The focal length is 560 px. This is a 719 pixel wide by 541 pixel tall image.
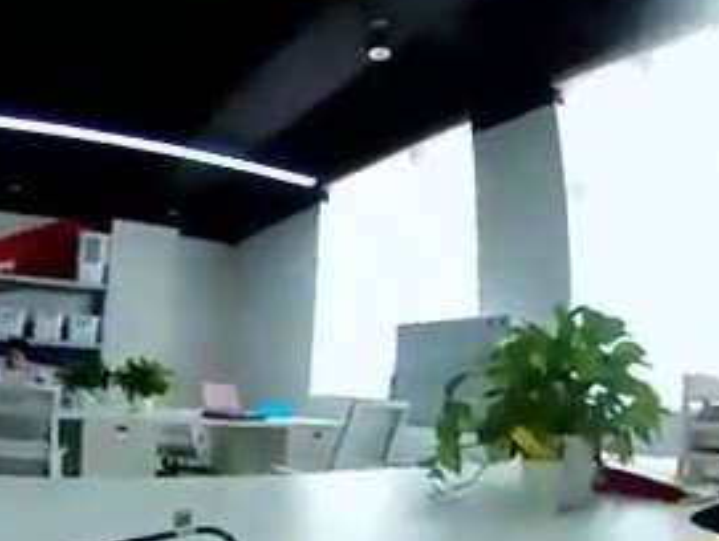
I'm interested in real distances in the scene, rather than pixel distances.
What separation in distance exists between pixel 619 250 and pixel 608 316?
6.065ft

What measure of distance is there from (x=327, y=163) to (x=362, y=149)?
0.376 meters

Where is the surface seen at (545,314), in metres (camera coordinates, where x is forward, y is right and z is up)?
(2.838, 0.984, -0.199)

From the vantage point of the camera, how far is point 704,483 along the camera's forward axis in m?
1.045

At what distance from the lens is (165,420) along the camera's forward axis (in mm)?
2886

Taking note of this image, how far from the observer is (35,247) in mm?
4554

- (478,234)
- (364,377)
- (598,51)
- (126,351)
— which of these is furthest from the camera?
(126,351)

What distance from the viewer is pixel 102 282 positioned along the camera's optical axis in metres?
4.824

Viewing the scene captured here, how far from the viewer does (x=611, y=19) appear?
269.1cm

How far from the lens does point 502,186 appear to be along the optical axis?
3.189 m

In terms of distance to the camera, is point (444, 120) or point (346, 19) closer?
point (346, 19)

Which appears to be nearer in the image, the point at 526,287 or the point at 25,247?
the point at 526,287

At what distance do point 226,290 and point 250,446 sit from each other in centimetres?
259.2

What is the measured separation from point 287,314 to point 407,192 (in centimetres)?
166.2

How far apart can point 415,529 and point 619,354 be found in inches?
20.87

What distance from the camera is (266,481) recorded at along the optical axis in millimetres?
1025

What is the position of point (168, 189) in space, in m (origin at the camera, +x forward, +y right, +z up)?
(5.122, -1.791, 0.812)

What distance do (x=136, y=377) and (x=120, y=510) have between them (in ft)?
8.695

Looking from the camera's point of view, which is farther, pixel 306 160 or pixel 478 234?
pixel 306 160

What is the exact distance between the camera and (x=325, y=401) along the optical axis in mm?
4235

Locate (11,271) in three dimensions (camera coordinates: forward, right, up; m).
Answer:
(4.325, -3.072, 0.079)

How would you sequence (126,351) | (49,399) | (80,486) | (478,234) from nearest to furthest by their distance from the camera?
(80,486), (49,399), (478,234), (126,351)

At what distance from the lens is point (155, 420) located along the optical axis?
2822 mm
